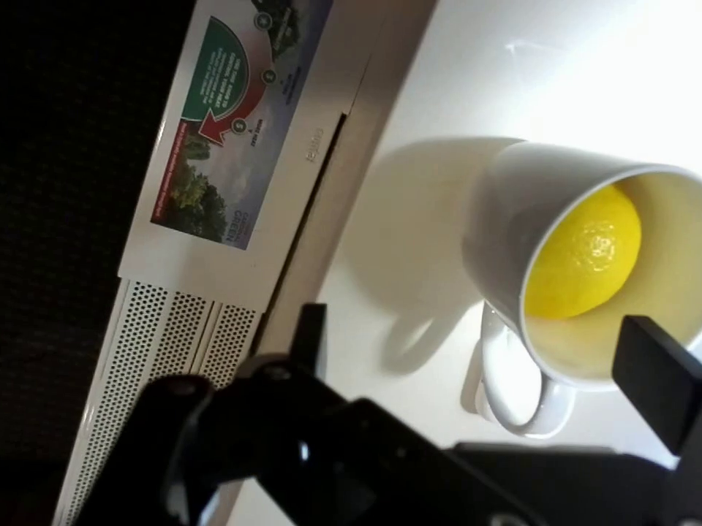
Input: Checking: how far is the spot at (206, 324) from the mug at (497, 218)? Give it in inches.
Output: 12.7 in
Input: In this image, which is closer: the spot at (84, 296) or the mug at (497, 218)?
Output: the mug at (497, 218)
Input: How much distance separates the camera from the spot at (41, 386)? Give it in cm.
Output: 114.4 cm
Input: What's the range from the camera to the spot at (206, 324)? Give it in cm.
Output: 47.5 cm
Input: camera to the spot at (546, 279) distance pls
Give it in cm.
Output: 24.1 cm
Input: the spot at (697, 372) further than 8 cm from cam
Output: yep
